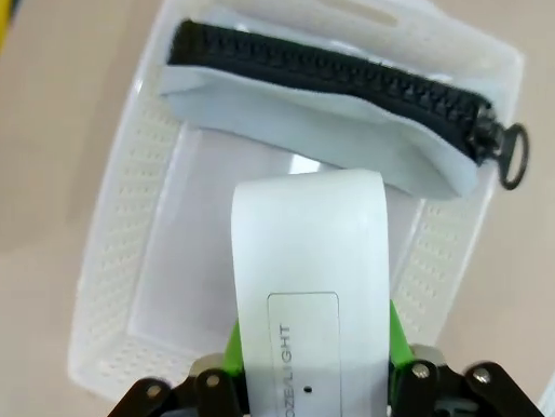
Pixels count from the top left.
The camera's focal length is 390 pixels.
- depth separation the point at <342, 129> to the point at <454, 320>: 7.5cm
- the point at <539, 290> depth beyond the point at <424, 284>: 4.3cm
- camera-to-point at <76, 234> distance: 29.5cm
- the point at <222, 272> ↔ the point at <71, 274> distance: 13.3cm
